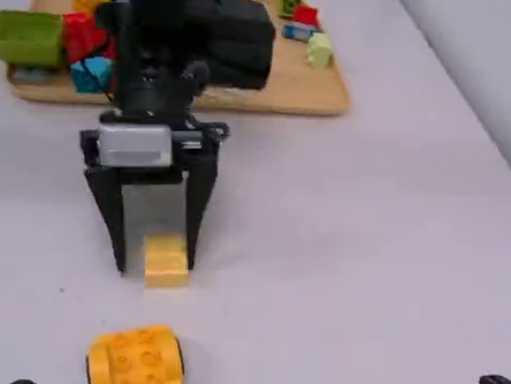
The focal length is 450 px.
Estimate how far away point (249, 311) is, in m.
0.349
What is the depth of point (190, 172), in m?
0.326
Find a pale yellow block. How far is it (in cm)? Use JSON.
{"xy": [167, 266], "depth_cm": 34.3}
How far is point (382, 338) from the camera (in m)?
0.352
